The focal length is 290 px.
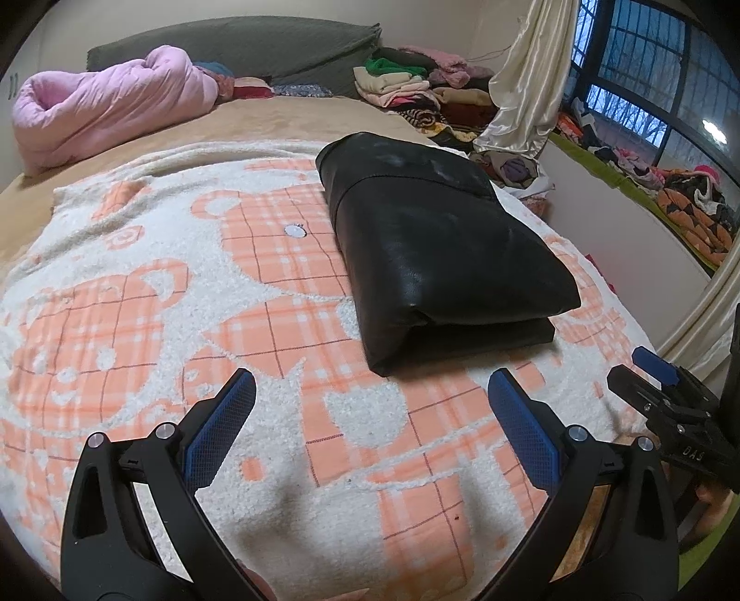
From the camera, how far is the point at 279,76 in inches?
55.48

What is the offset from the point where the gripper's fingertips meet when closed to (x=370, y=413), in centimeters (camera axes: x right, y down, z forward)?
(0.1, 4.9, 5.7)

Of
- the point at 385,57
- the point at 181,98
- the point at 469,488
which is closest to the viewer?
the point at 469,488

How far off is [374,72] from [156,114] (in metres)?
1.331

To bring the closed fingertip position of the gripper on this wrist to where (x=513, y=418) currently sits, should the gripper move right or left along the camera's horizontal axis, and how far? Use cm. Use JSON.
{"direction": "right", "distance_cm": 5.1}

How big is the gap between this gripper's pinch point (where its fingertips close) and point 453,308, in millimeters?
79

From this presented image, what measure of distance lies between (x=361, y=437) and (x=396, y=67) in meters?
1.852

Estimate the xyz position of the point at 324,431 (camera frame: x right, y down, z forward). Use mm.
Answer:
(-29, 90, 171)

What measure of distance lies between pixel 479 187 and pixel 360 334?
0.229 meters

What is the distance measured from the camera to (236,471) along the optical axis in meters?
0.135

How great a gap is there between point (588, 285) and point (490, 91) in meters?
1.760

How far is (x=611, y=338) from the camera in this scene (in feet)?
1.026

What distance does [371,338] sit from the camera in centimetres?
20.5

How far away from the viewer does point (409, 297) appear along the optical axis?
0.173 m

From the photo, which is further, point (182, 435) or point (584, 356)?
point (584, 356)

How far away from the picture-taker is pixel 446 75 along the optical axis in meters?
1.330

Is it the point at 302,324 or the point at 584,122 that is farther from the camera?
the point at 584,122

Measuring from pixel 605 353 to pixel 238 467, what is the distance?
17.02 inches

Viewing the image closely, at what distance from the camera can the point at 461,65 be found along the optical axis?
4.170 ft

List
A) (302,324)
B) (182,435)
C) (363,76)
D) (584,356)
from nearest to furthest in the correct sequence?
(182,435) < (302,324) < (584,356) < (363,76)

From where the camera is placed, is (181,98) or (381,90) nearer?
(181,98)

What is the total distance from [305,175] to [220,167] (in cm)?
16.8

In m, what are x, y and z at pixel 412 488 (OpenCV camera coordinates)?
(0.028, 0.128, 0.154)

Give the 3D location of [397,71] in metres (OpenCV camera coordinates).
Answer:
(0.166, -1.321, 1.307)

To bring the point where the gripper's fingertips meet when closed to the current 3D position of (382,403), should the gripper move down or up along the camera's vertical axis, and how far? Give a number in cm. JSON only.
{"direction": "down", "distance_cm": 4.4}

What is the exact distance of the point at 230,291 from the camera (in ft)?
0.800

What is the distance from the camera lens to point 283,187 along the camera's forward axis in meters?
0.415
